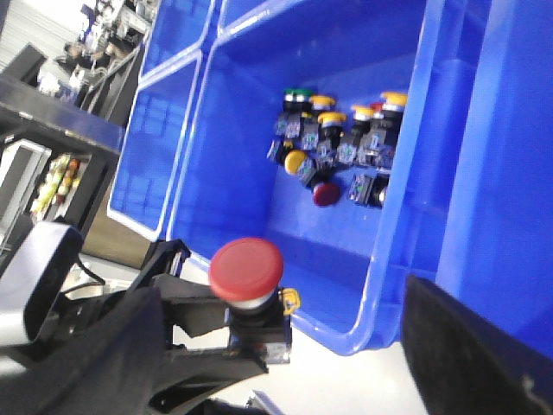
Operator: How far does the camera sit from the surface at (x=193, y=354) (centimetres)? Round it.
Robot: 22 cm
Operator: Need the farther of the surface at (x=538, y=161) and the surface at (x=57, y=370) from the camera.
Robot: the surface at (x=538, y=161)
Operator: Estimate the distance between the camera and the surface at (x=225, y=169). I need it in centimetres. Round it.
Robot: 66 cm
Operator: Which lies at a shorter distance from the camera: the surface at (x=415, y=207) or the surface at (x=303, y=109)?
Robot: the surface at (x=415, y=207)
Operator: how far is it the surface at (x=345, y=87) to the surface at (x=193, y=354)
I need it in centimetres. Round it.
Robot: 44 cm
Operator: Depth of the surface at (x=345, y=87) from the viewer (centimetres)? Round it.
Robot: 57 cm
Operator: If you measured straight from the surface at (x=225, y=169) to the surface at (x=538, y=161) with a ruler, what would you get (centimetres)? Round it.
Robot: 48 cm
